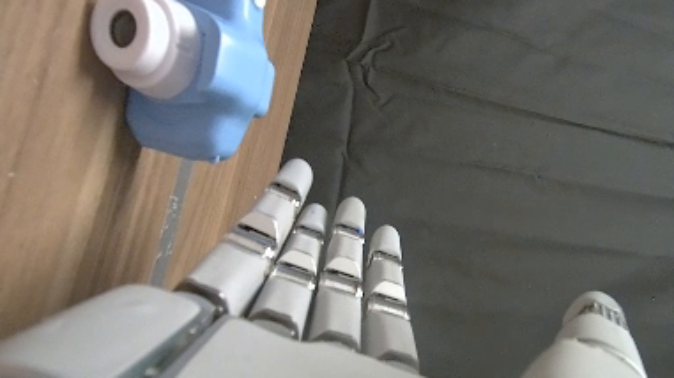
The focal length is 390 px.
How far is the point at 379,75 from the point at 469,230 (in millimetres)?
294

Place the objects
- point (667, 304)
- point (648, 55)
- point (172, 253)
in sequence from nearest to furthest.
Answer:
point (172, 253)
point (667, 304)
point (648, 55)

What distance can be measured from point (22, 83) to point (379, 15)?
65.3 centimetres

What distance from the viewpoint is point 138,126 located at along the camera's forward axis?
8.72 inches

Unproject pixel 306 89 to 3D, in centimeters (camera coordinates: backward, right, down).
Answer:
(-71.4, -4.6, -15.3)

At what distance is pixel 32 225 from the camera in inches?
6.91

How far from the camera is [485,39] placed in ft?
2.339

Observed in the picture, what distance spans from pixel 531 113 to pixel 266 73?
1.959 ft

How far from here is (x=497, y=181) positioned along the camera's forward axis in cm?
65.2

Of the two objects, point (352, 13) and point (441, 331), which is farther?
point (352, 13)

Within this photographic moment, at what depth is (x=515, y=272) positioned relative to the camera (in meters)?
0.615

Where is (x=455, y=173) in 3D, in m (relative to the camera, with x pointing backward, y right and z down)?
(-0.659, 0.204, -0.023)

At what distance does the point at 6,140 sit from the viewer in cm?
15.8

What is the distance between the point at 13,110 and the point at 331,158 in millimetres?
534

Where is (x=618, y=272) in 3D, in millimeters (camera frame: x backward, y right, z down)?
(-605, 482, 130)

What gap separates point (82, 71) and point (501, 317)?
1.992 feet

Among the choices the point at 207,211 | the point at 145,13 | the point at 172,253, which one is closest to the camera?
the point at 145,13

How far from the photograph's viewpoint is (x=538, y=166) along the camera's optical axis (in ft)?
2.145

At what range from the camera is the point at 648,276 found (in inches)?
23.67

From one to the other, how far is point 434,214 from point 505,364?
258 mm

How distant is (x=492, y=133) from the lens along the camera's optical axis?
2.203 ft

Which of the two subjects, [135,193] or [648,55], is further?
[648,55]
